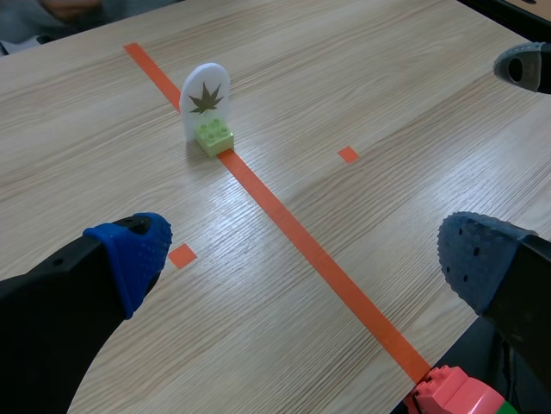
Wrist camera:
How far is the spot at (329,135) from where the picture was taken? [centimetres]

40.7cm

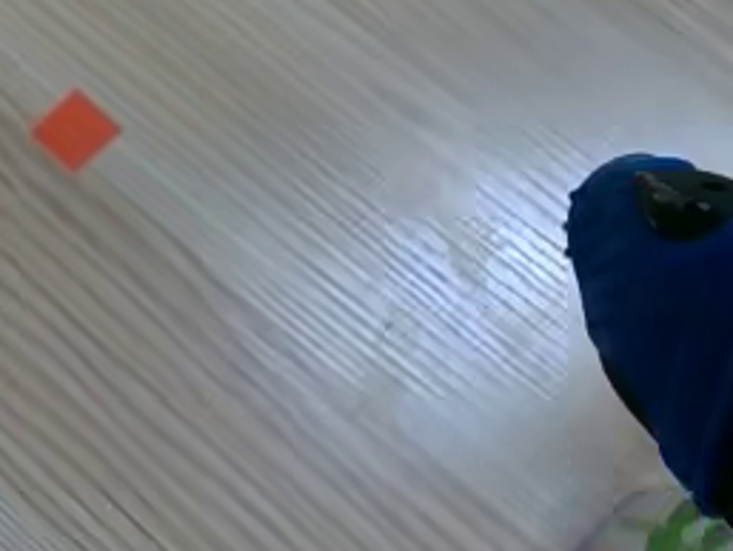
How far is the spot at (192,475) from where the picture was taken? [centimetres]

30.7cm

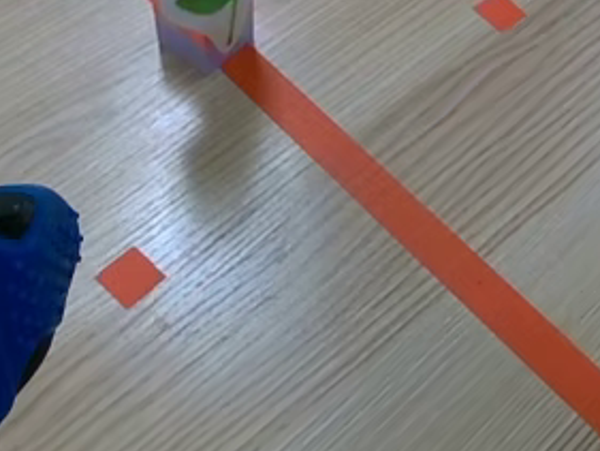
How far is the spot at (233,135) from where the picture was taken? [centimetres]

36.4cm

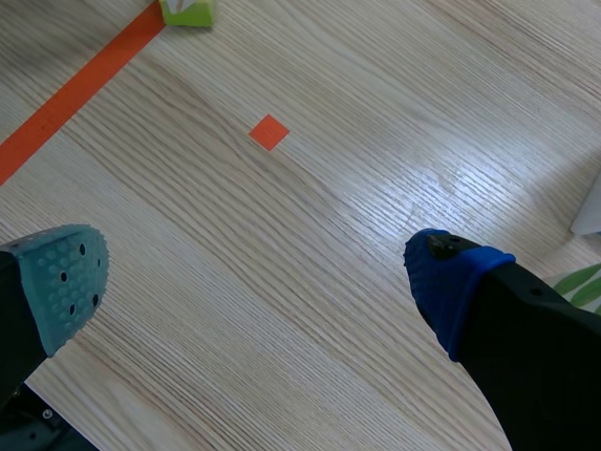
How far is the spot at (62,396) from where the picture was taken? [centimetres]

23.0cm

